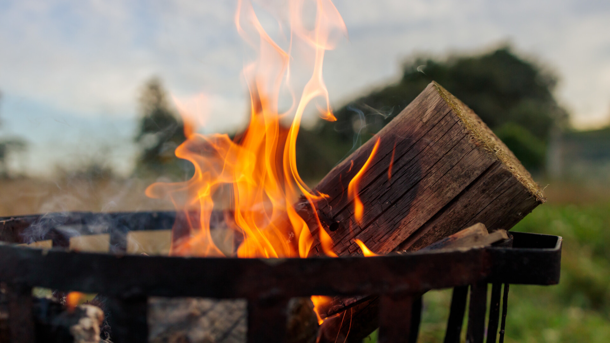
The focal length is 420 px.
Question: What does the split log @ (424, 185) measure across?
Answer: About 11.4 centimetres across.

Question: What's the z-distance of the split log @ (424, 185) from the camera?
Answer: It's about 37.4 centimetres away.

